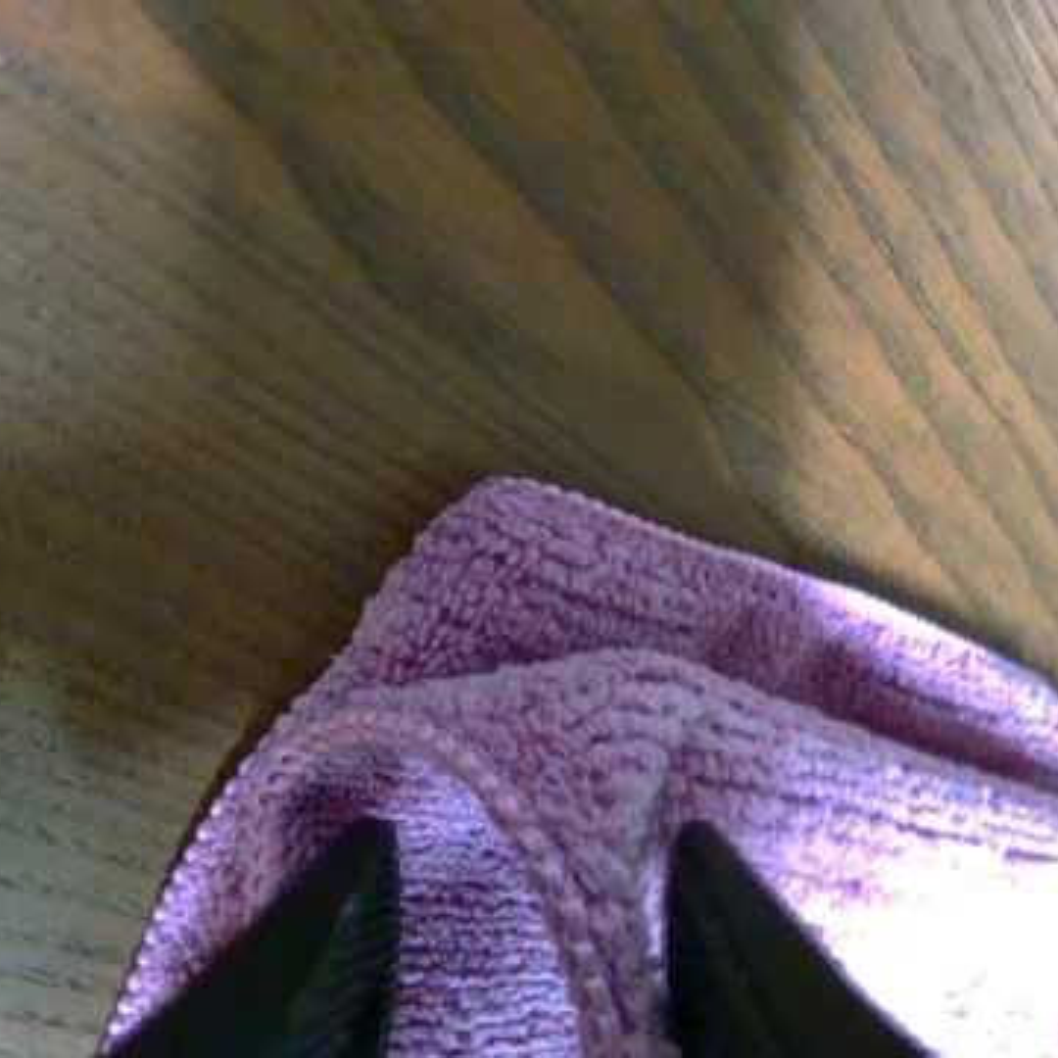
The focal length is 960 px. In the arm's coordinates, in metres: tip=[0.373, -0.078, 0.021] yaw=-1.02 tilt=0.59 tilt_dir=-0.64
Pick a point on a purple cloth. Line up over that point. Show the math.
Purple cloth: pixel (598, 686)
Spot straight below the gripper: (516, 866)
Gap right in the picture: about 0.013 m
Gap up in the picture: about 0.014 m
Picture right, in the arm's axes = (cos(yaw), sin(yaw)) = (cos(-1.02), sin(-1.02)) = (0.523, -0.852)
Picture up, in the arm's axes = (-sin(yaw), cos(yaw)) = (0.852, 0.523)
Move = gap right * picture right + gap up * picture up = 0.013 * (0.523, -0.852) + 0.014 * (0.852, 0.523) = (0.019, -0.004) m
Goal = tip + move = (0.373, -0.078) + (0.019, -0.004) = (0.392, -0.082) m
Length of the move = sqrt(0.019^2 + (-0.004)^2) = 0.019 m
Already lined up (within 0.02 m)? 0.019 < 0.02, so yes
